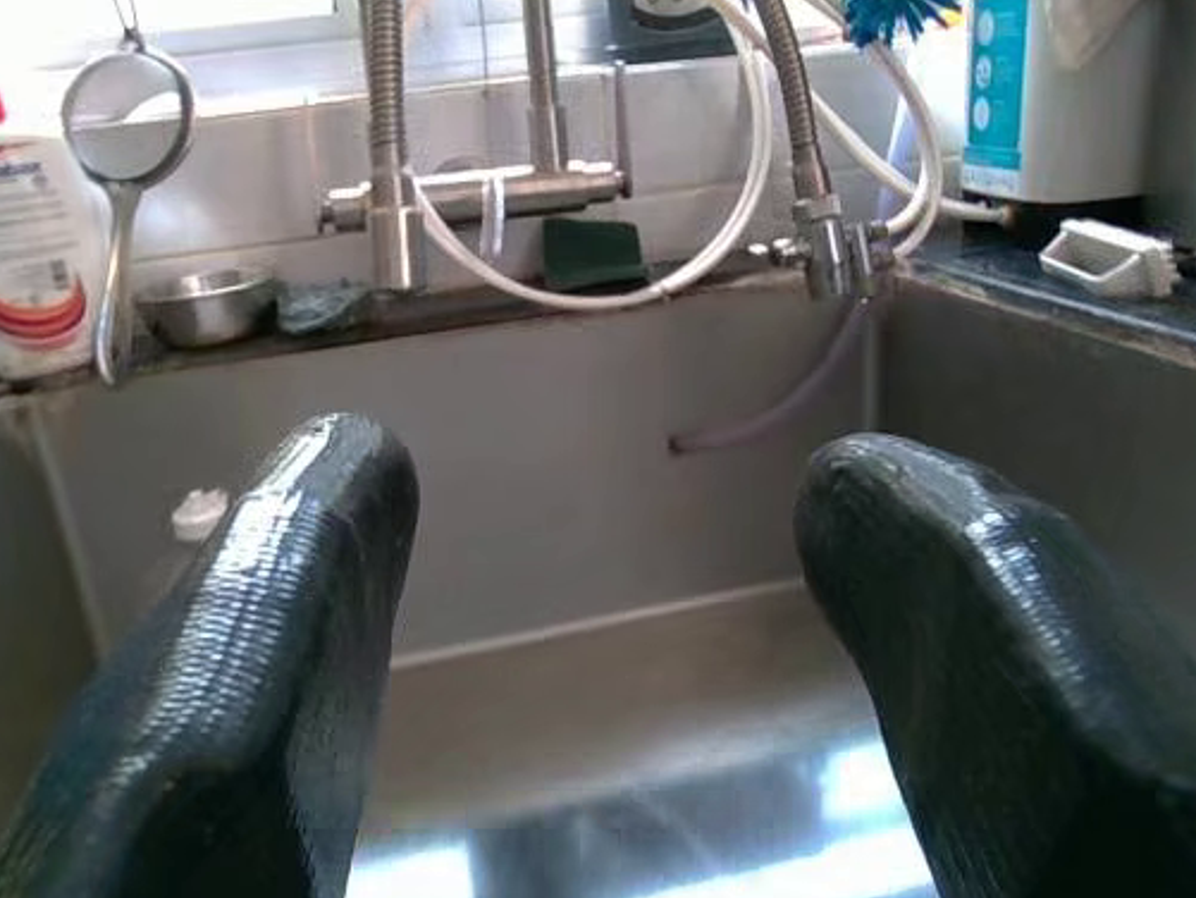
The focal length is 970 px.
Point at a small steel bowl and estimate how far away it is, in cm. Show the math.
Position in the image: (196, 311)
Endpoints: (146, 320), (273, 298)
Span in pixels = sqrt((273 - 146)^2 + (320 - 298)^2) = 129 px
Actual span ≈ 7.2 cm
Depth = focal length * actual span / span in pixels = 970 * 7.2 / 129 = 54.1 cm
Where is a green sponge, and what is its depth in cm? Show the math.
Position in the image: (588, 254)
Endpoints: (543, 255), (640, 255)
Span in pixels = 640 - 543 = 97 px
Actual span ≈ 6.2 cm
Depth = focal length * actual span / span in pixels = 970 * 6.2 / 97 = 62.0 cm
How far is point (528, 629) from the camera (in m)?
0.632
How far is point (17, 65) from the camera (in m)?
0.596
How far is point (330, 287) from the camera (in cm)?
58.2
